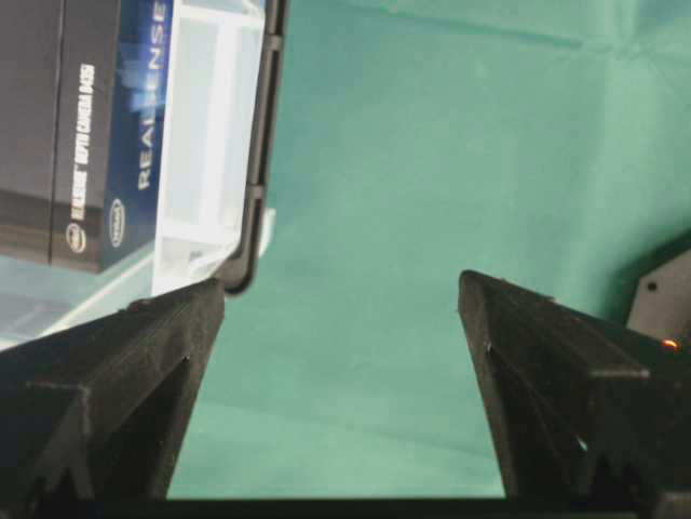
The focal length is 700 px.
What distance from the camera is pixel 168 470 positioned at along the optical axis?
126mm

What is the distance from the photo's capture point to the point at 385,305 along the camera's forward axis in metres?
0.406

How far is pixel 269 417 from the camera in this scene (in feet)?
1.426

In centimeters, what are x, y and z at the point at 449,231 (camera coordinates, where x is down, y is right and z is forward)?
(-2.0, 6.0, 39.1)

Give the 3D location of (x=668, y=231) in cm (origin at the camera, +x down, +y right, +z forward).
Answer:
(-1.9, 17.6, 37.7)

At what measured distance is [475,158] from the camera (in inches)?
14.89

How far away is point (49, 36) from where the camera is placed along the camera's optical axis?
0.267 metres

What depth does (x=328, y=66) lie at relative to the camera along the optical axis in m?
0.374

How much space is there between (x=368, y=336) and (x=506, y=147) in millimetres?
133

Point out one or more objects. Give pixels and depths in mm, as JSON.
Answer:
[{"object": "box", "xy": [64, 131], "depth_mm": 275}]

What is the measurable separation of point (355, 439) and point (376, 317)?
0.266 ft

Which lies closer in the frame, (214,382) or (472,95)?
(472,95)

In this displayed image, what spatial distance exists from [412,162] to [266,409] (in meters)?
0.175

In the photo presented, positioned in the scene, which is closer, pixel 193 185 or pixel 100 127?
pixel 193 185

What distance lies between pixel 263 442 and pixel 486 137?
0.749 feet

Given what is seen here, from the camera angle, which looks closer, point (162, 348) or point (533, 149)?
point (162, 348)

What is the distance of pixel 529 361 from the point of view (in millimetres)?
108

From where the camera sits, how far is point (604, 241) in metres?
0.383
